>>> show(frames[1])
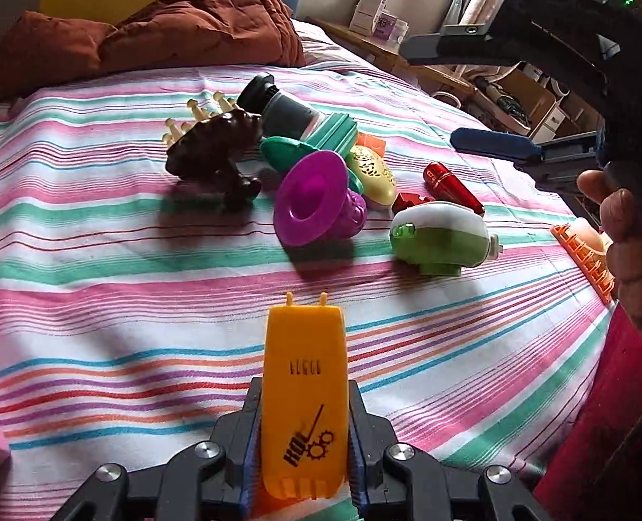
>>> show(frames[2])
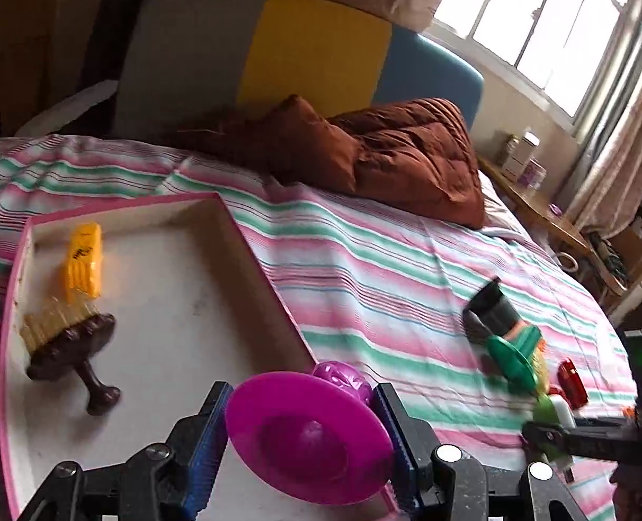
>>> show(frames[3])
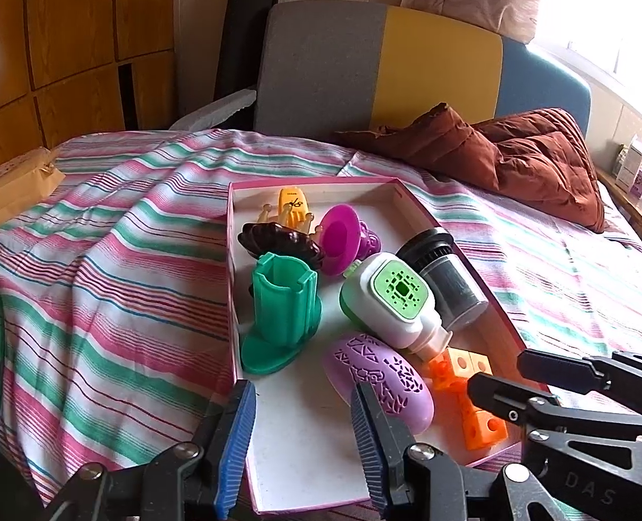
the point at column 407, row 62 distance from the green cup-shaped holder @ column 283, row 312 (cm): 94.0
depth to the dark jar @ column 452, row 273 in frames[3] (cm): 21.3
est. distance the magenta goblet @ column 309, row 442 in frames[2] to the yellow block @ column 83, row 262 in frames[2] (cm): 19.2
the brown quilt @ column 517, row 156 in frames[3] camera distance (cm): 47.2
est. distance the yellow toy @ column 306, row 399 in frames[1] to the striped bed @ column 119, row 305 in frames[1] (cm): 9.3
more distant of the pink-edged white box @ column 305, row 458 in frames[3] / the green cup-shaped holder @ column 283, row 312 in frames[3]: green cup-shaped holder
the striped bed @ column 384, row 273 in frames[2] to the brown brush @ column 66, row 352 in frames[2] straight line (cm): 29.5
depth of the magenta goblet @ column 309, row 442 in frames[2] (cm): 8.7
